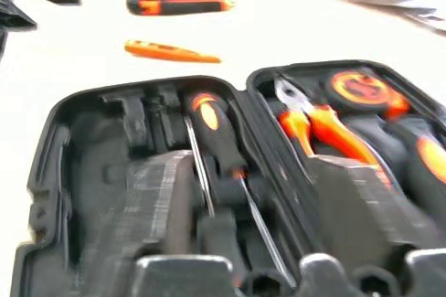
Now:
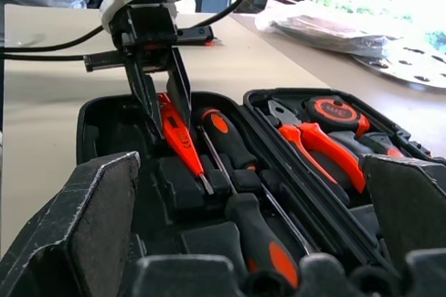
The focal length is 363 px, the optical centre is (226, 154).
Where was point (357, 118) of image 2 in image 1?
[389, 97]
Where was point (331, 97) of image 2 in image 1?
[359, 70]
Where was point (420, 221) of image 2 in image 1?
on the gripper
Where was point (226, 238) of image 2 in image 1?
hidden
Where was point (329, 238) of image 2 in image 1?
hidden
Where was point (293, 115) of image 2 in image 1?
[306, 99]
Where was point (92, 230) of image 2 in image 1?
on the gripper
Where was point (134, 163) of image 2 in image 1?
on the gripper
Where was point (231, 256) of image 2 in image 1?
out of view
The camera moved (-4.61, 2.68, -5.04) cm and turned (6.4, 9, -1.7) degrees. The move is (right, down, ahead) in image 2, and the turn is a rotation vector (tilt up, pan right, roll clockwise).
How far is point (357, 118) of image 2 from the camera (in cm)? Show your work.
Match in image 1: (389, 97)
Lens distortion: small
Corrected for the turn = (389, 97) rotated by (-6.4, -9, 1.7) degrees = (324, 144)
Disparity in x = 324 - 357 = -33 px
Pixels from centre = 324 - 226 = 98 px
Depth = (focal length · move right - pixels from centre · move ahead) / disparity = (363 · (-4.61) - 98 · (-5.04)) / (-33) = (-1673.43 - (-493.92)) / (-33) = -1179.51 / (-33) = 35.7 cm
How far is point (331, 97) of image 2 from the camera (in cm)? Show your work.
Match in image 1: (359, 70)
Lens distortion: small
Corrected for the turn = (359, 70) rotated by (-6.4, -9, 1.7) degrees = (297, 117)
Disparity in x = 297 - 331 = -34 px
Pixels from centre = 297 - 226 = 71 px
Depth = (focal length · move right - pixels from centre · move ahead) / disparity = (363 · (-4.61) - 71 · (-5.04)) / (-34) = (-1673.43 - (-357.84)) / (-34) = -1315.59 / (-34) = 38.7 cm
